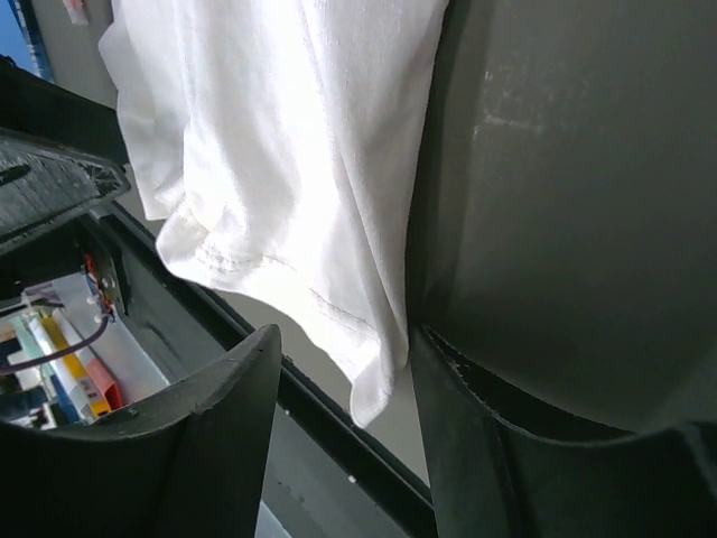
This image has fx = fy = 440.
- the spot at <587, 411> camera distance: 11.4 cm
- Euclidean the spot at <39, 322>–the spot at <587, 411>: 88.1 cm
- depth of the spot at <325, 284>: 14.8 cm
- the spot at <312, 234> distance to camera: 14.5 cm
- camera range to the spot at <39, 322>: 74.8 cm
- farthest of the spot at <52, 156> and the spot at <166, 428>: the spot at <52, 156>
